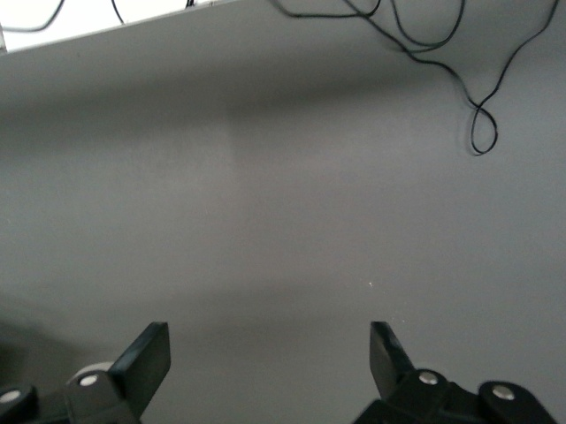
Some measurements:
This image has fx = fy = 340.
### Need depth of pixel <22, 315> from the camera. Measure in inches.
25.8 in

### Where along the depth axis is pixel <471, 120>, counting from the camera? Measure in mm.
547 mm

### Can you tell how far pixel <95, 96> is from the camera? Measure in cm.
60.6 cm

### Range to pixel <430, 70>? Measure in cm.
54.8 cm

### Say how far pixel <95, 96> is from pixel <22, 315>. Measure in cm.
44.5 cm

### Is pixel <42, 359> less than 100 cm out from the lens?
yes

